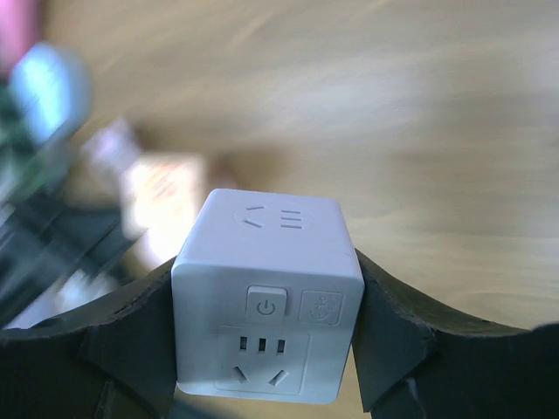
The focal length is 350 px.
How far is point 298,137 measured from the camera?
296 millimetres

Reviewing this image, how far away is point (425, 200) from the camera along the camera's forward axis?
256mm

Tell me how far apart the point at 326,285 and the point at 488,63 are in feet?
0.648

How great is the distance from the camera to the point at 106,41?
1.270ft

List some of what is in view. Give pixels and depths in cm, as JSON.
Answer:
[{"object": "white cube", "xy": [266, 301], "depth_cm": 10.1}]

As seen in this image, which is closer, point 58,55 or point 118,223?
point 118,223

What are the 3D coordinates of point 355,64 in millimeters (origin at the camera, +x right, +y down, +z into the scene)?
(55, -110, 254)

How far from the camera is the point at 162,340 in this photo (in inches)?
4.13

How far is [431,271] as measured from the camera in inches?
10.58

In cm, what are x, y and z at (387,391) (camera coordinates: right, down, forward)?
(2.7, 4.6, 8.7)

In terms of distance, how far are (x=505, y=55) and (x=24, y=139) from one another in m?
0.528

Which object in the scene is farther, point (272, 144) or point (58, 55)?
point (58, 55)

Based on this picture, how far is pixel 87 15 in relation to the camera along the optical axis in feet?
1.282

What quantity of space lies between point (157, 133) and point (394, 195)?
26.7cm

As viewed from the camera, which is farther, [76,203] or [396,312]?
[76,203]

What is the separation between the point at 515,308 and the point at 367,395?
0.197 m

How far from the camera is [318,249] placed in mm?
110

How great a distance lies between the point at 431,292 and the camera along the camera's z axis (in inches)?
10.77
